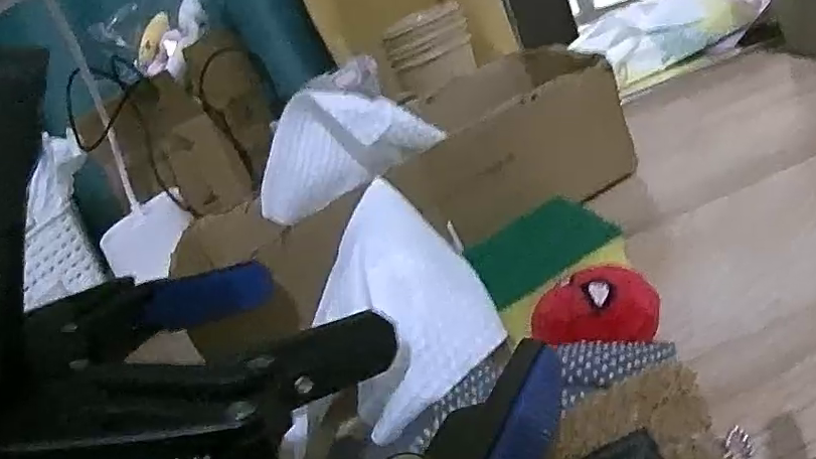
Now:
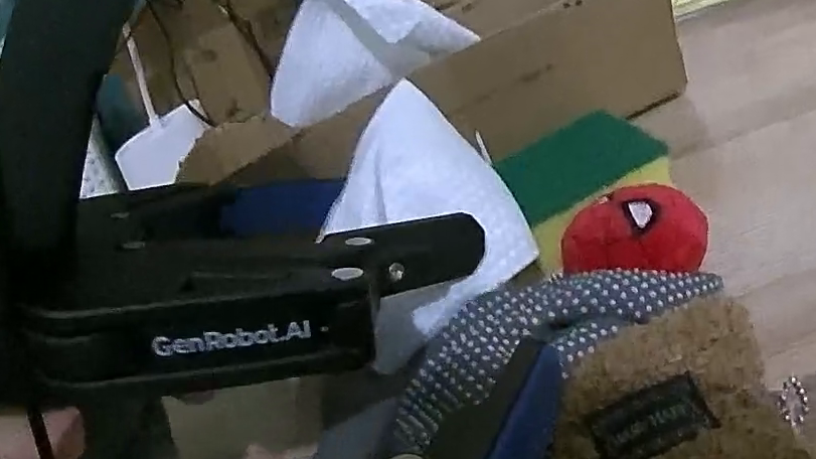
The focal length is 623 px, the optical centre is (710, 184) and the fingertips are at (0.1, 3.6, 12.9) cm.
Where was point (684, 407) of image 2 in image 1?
[643, 456]
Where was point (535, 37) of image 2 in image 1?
[495, 132]
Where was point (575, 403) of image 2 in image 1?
[552, 457]
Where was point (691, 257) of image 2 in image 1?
[646, 328]
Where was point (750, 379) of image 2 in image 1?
[698, 431]
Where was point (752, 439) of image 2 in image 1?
out of view
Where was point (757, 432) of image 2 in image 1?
out of view
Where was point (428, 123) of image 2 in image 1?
[403, 217]
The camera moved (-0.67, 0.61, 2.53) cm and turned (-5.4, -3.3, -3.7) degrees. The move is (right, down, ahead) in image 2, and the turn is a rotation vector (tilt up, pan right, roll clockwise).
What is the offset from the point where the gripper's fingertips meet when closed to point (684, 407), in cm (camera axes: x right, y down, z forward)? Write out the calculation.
Same point in image 1: (643, 456)
Lens distortion: too large to triangulate
Depth ≈ 11.9 cm
Right of the camera ≈ -0.5 cm
Down from the camera ≈ 4.5 cm
Offset = (right, down, depth) - fingertips = (-0.5, 4.5, 11.9) - (0.1, 3.6, 12.9) = (-0.6, 0.9, -1.0) cm
Would the fingertips close on that exact spot? yes
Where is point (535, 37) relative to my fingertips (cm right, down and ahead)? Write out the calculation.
Same point in image 1: (495, 132)
Lens distortion: too large to triangulate
Depth ≈ 25.7 cm
Right of the camera ≈ -7.6 cm
Down from the camera ≈ -6.4 cm
Offset = (right, down, depth) - fingertips = (-7.6, -6.4, 25.7) - (0.1, 3.6, 12.9) = (-7.7, -10.0, 12.8) cm
Would the fingertips close on that exact spot? no
